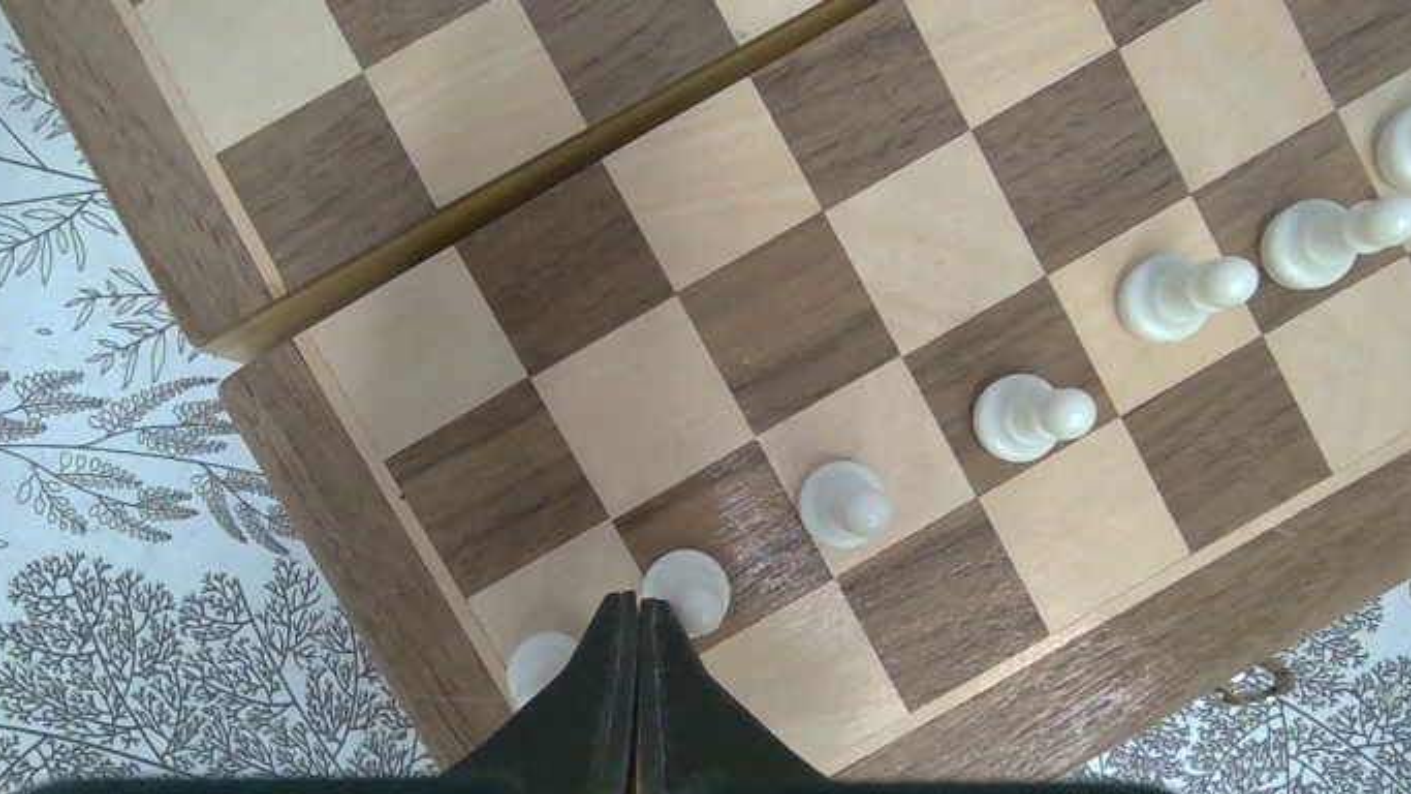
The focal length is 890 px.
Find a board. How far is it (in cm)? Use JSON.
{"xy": [740, 315], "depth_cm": 16.2}
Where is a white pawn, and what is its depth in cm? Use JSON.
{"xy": [1319, 236], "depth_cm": 15.5}
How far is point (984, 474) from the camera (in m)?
0.165
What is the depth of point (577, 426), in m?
0.163
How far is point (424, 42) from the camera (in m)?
0.158
